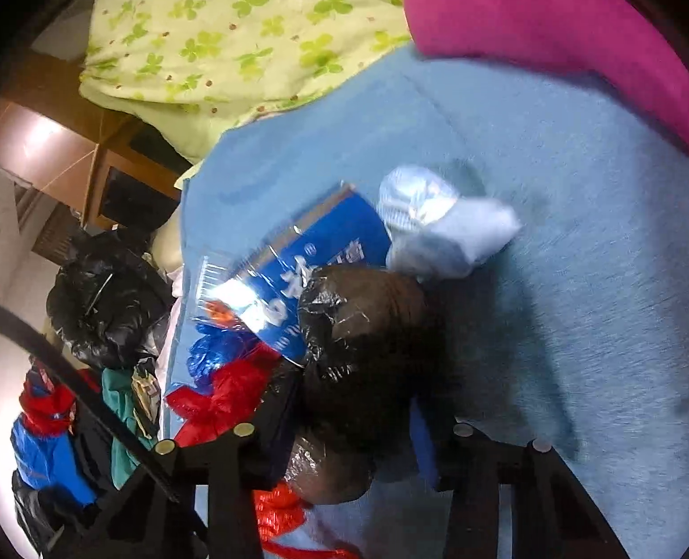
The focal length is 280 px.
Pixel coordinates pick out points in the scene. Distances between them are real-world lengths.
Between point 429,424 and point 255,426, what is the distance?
0.055 meters

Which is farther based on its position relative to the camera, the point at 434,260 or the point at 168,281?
the point at 168,281

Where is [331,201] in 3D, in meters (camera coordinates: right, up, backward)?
(-0.007, 0.038, -0.130)

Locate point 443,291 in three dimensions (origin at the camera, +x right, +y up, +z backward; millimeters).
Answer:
(48, -5, -127)

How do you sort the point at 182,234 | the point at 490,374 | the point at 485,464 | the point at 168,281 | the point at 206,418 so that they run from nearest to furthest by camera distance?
1. the point at 485,464
2. the point at 490,374
3. the point at 206,418
4. the point at 182,234
5. the point at 168,281

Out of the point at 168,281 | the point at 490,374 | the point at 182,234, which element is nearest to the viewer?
the point at 490,374

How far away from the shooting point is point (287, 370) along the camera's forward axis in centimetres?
11.0

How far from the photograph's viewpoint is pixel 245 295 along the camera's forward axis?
0.125 metres

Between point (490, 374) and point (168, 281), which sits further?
point (168, 281)

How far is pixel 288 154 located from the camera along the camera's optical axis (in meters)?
0.359

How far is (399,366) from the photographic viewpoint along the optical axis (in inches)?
3.76

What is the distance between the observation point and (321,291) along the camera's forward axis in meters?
0.103

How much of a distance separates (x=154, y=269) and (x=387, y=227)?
2.345ft

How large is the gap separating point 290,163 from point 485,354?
1.091 ft

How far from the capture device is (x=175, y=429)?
31.4cm

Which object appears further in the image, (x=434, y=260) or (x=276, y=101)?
(x=276, y=101)

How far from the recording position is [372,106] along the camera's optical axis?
0.863ft

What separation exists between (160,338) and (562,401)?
28.10 inches

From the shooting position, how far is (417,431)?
0.082 metres

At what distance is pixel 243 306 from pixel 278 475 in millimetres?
81

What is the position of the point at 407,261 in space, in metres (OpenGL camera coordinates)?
(0.026, 0.008, -0.111)

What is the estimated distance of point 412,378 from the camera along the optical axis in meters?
0.099

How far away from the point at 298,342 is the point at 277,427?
4.9 cm
